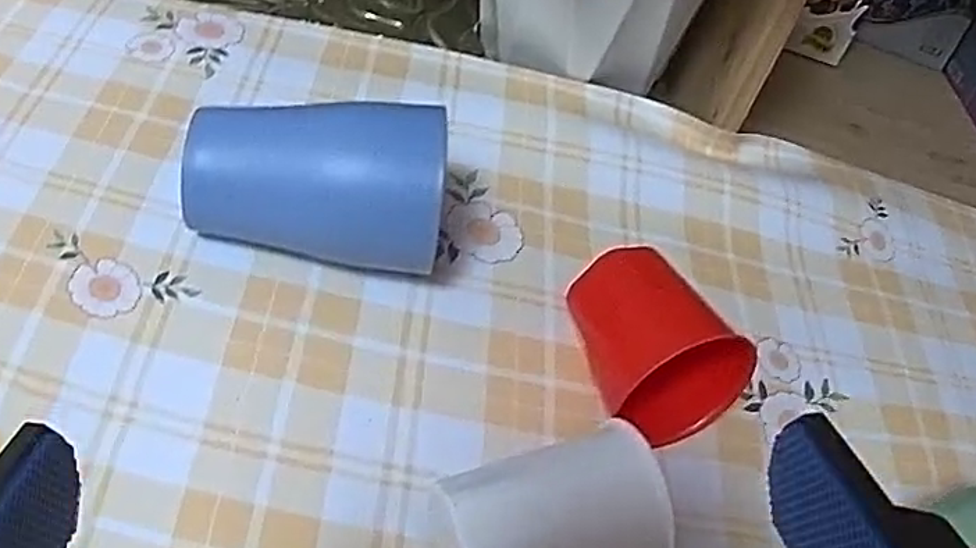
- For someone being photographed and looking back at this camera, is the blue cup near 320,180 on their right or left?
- right
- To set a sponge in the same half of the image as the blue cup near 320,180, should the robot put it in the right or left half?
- left
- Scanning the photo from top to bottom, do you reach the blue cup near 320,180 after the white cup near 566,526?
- no
